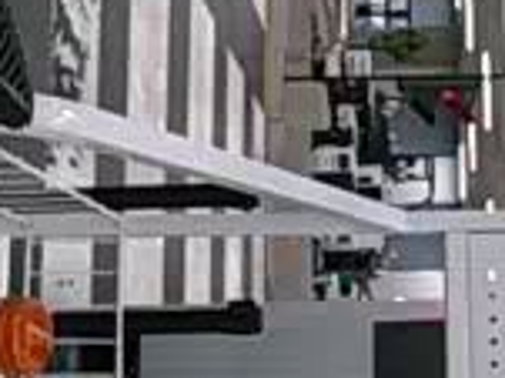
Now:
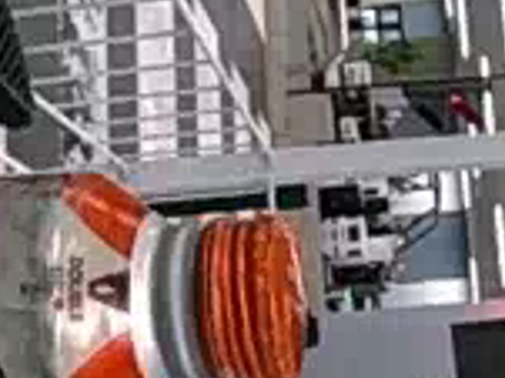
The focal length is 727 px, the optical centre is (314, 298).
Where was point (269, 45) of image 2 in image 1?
[269, 29]
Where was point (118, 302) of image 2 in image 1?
out of view
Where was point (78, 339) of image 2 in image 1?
out of view
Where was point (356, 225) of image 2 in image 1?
hidden
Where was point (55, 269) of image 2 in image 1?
out of view
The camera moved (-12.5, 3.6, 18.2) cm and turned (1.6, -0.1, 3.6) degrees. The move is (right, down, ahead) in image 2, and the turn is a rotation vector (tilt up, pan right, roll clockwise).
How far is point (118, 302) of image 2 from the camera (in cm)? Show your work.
Same point in image 1: out of view, so can't triangulate
Estimated depth ≈ 14.0 cm
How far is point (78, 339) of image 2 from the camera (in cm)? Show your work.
Same point in image 1: out of view, so can't triangulate
Estimated depth ≈ 13.6 cm
